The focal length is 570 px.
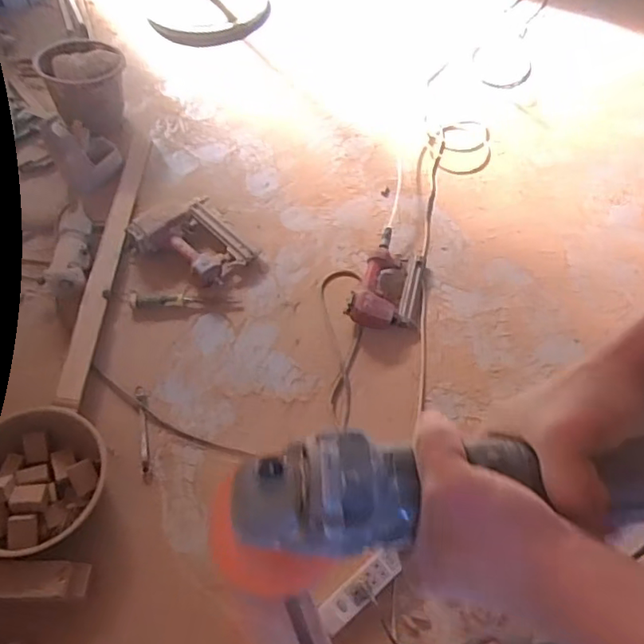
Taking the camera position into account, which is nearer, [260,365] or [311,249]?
[260,365]

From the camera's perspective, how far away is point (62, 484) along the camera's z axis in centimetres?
110.1

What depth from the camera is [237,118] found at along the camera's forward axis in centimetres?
172.1

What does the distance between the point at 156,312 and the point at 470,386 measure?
74.4 centimetres

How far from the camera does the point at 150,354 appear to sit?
1276 millimetres

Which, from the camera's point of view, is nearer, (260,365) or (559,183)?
(260,365)

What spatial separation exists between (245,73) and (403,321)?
44.84 inches

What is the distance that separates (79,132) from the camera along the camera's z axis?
4.688 feet

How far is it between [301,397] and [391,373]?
21.1cm

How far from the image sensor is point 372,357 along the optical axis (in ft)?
4.272

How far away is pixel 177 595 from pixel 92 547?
177mm

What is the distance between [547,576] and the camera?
0.854 ft

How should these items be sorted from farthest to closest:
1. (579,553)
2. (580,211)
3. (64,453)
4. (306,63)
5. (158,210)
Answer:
(306,63)
(580,211)
(158,210)
(64,453)
(579,553)

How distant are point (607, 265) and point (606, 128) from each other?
1.783 ft

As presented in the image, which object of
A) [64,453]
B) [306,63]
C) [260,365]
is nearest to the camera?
[64,453]

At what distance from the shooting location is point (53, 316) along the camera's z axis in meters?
1.399

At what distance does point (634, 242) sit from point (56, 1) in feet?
6.371

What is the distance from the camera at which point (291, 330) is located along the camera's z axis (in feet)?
4.377

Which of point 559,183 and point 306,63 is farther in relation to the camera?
point 306,63

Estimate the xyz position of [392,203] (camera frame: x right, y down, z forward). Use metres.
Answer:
(0.193, -0.324, 1.553)

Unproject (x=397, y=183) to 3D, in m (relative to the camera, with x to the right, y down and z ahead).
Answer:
(0.212, -0.390, 1.601)

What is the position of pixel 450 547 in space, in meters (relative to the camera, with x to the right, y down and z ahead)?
(0.065, 0.113, 0.285)

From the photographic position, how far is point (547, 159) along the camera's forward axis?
5.514ft
